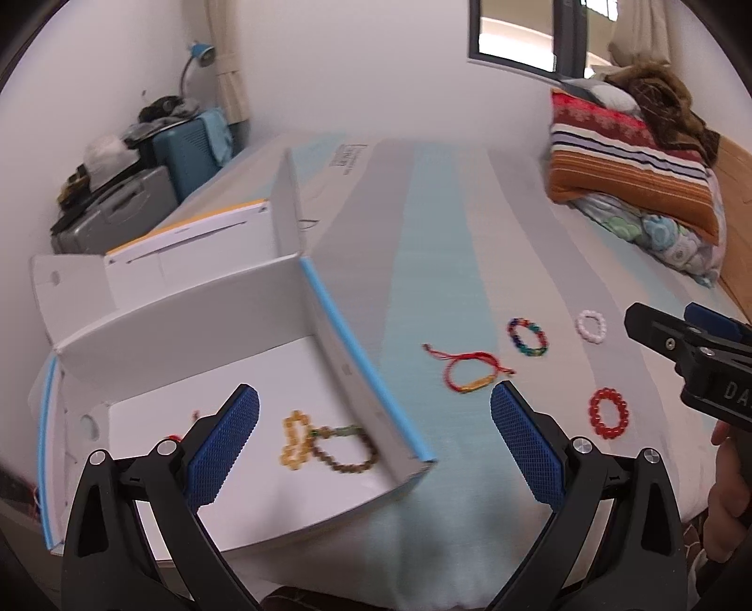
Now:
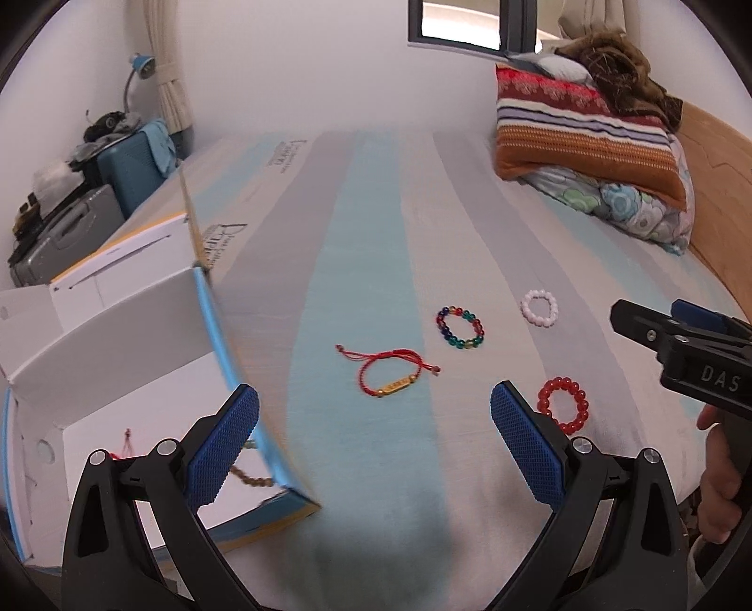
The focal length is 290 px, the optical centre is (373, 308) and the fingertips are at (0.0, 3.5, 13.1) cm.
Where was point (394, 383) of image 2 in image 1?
[475, 381]
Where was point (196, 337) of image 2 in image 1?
[288, 325]
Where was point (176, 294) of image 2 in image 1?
[277, 280]
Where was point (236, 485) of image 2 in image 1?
[325, 471]
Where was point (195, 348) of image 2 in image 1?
[283, 334]
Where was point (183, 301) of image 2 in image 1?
[282, 288]
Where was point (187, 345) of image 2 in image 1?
[276, 331]
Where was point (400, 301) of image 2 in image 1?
[476, 309]
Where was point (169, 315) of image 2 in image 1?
[259, 301]
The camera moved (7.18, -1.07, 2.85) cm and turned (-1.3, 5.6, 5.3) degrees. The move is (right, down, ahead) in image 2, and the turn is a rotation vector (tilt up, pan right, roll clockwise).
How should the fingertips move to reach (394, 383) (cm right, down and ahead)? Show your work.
Match in image 1: (475, 381)
Lens distortion: too large to triangulate
Estimated depth ≈ 29.0 cm
Right of the camera = (x − centre x) × depth ÷ focal length = (394 − 373) × 29.0 ÷ 290 = 2.1 cm
Down from the camera = (y − centre y) × depth ÷ focal length = (383 − 308) × 29.0 ÷ 290 = 7.5 cm
From the fingertips = (right, down, depth) − fingertips = (2.1, 7.5, 29.0) − (0.0, 3.5, 13.1) = (2.1, 4.0, 15.9) cm
Between the fingers? no
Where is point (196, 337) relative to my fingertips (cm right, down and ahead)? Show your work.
Match in image 1: (288, 325)
Lens distortion: too large to triangulate
Estimated depth ≈ 29.1 cm
Right of the camera ≈ -20.5 cm
Down from the camera ≈ 3.4 cm
From the fingertips = (right, down, depth) − fingertips = (-20.5, 3.4, 29.1) − (0.0, 3.5, 13.1) = (-20.5, -0.1, 16.0) cm
Between the fingers? no
